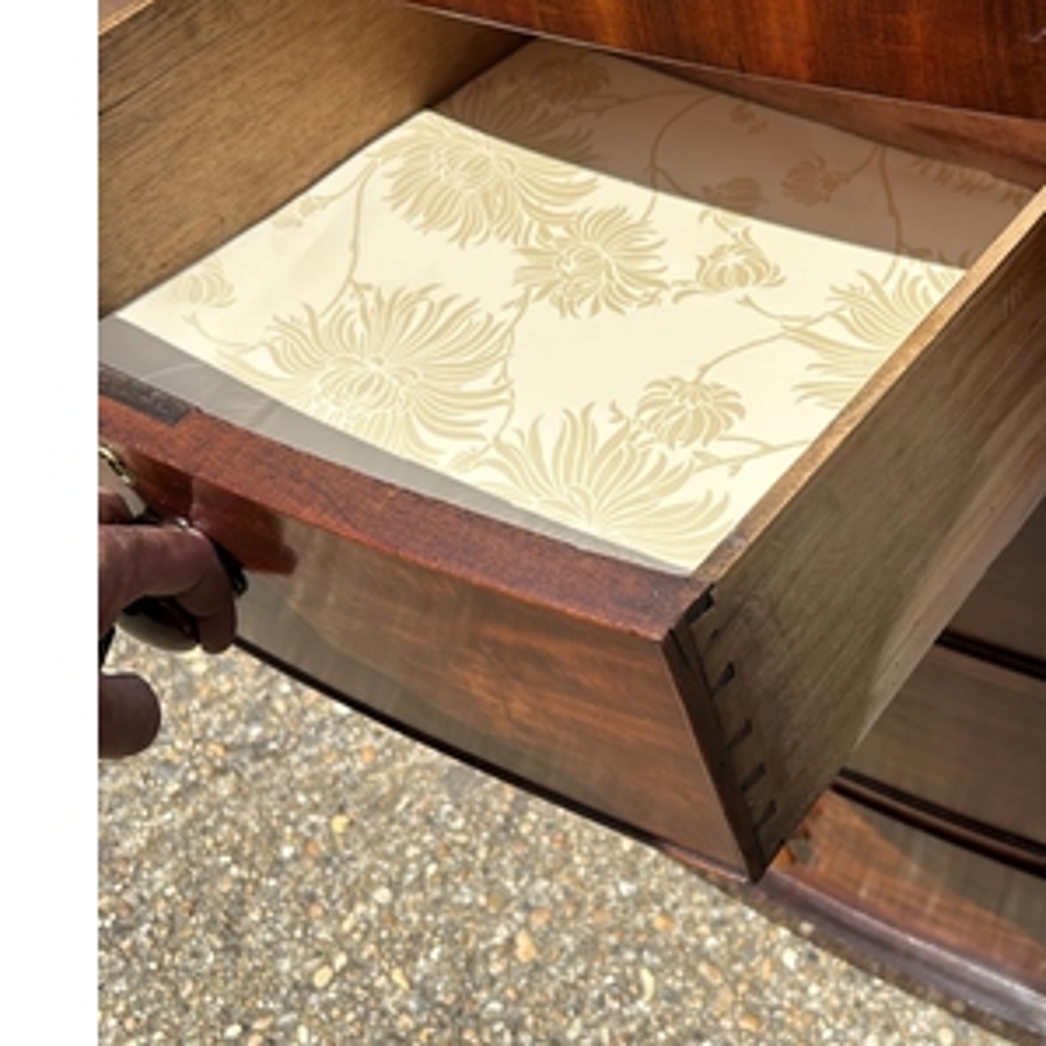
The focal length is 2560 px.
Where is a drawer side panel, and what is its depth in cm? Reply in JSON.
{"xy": [904, 509], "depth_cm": 112.1}
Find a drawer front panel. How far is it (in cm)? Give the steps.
Location: (446, 620)
Endpoints: (103, 418), (739, 851)
Apparent span = sqrt((739 - 103)^2 + (851 - 418)^2) = 769 px
True span: about 33.3 cm
Depth = focal length * true span / apparent span = 2560 * 33.3 / 769 = 110.9 cm
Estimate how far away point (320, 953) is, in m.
1.92
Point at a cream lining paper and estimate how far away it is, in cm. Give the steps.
Location: (571, 295)
Endpoints: (103, 351), (998, 232)
Apparent span = sqrt((998 - 103)^2 + (351 - 232)^2) = 903 px
True span: about 49.4 cm
Depth = focal length * true span / apparent span = 2560 * 49.4 / 903 = 140.0 cm
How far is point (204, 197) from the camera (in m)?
1.44
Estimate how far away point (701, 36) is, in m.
1.19
